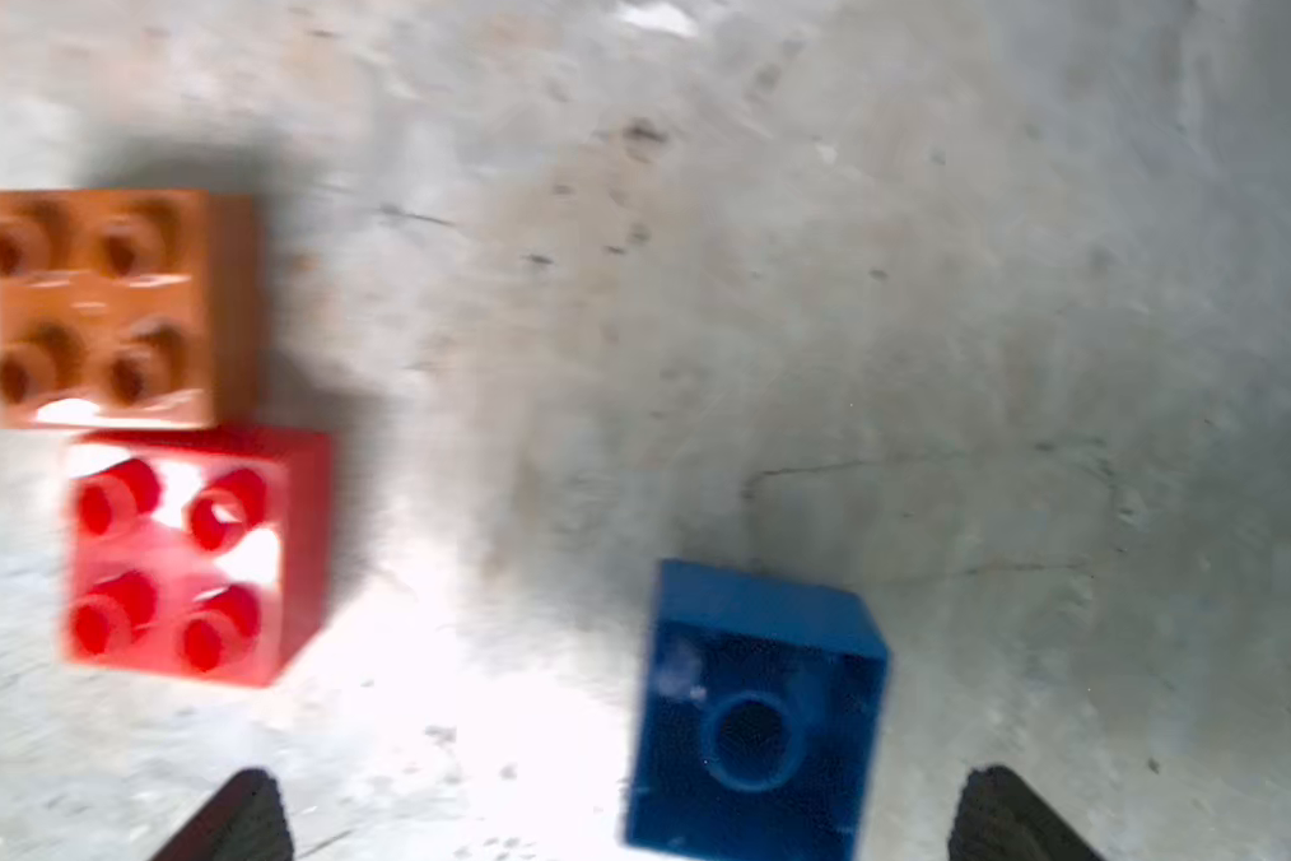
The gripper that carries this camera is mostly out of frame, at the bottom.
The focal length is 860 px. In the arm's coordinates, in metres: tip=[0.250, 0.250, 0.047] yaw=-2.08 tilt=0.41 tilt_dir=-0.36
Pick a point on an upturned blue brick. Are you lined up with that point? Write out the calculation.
Upturned blue brick: at (758, 725)
Where the gripper would land: (623, 651)
Error right in the picture ≈ 0.019 m
Error up in the picture ≈ -0.002 m
Picture right, in the arm's axes = (cos(yaw), sin(yaw)) = (cos(-2.08), sin(-2.08)) = (-0.487, -0.873)
Picture up, in the arm's axes = (-sin(yaw), cos(yaw)) = (0.873, -0.487)
Move = error right × picture right + error up × picture up = 0.019 × (-0.487, -0.873) + (-0.002) × (0.873, -0.487) = (-0.011, -0.016) m
Target = tip + move = (0.250, 0.250) + (-0.011, -0.016) = (0.239, 0.234) m
Length of the move = √((-0.011)² + (-0.016)²) = 0.019 m
Lined up (within 0.02 m)? 0.019 < 0.02, so yes
